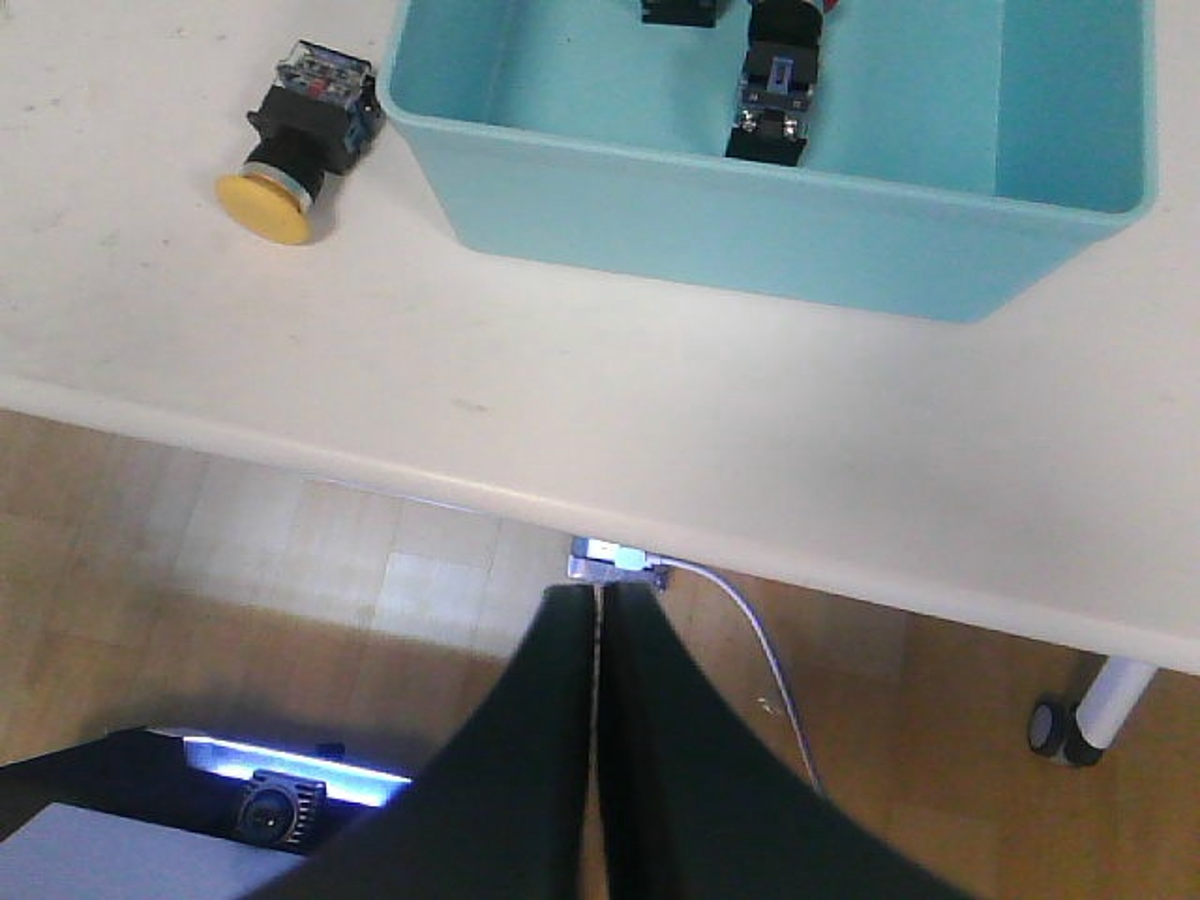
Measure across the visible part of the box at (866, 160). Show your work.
Actual span ~ 22.8 cm
Opposite edges: (419, 160), (1152, 160)
Span in the image = 1152 - 419 = 733 px
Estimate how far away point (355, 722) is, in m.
1.113
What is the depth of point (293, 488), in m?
1.183
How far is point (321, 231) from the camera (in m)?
0.390
